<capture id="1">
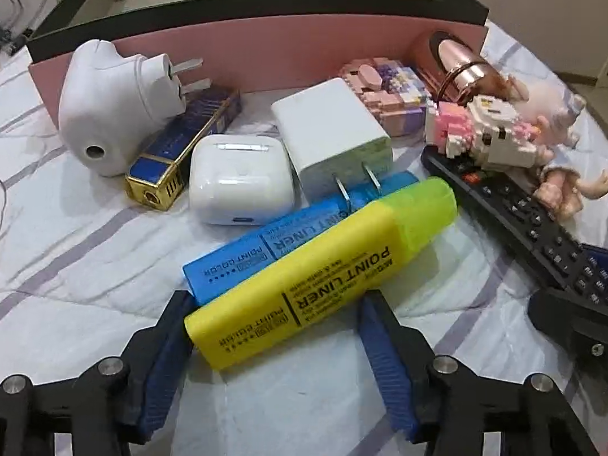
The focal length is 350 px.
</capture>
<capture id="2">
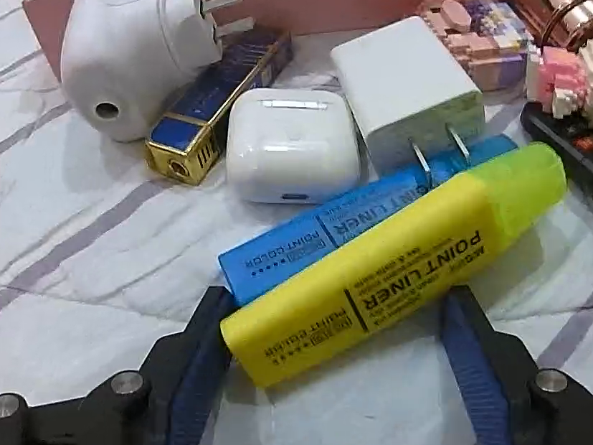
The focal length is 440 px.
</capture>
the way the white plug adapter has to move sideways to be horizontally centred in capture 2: right.
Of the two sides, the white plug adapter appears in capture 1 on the left.
